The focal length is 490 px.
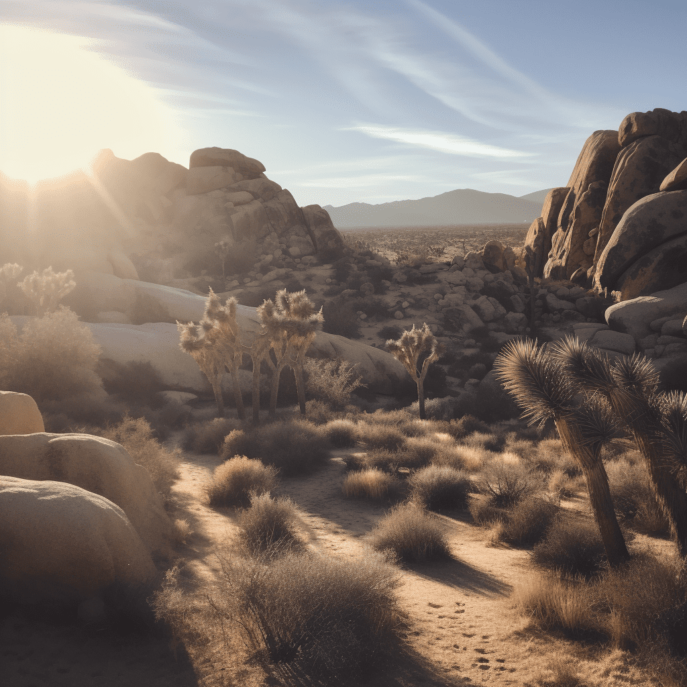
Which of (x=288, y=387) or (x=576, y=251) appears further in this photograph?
(x=576, y=251)

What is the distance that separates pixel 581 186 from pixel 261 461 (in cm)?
2964

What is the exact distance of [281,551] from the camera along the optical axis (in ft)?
21.5

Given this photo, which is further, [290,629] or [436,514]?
[436,514]

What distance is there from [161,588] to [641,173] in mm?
32101

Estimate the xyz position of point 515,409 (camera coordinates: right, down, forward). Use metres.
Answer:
(6.88, 2.64, 19.59)

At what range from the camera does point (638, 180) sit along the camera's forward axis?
91.9 ft

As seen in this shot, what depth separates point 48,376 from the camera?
49.0 ft

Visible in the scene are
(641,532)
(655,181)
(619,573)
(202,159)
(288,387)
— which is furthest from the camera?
(202,159)

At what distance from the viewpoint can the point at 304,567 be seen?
5086 mm

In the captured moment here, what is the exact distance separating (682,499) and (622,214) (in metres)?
27.3

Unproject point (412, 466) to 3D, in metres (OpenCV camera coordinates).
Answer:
(1.80, 3.22, 12.80)

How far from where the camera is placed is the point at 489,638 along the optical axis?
520cm

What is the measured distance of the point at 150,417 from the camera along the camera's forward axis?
53.7 ft

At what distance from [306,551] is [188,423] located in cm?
1073

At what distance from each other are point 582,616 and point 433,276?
109ft

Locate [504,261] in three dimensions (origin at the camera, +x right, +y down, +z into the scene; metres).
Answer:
(12.12, -6.12, 36.78)

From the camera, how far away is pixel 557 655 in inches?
185

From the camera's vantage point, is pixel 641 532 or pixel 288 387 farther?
pixel 288 387

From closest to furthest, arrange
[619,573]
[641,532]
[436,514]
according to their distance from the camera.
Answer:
[619,573]
[641,532]
[436,514]

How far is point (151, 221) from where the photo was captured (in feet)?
147

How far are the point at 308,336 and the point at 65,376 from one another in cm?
786

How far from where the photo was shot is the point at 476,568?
724 centimetres
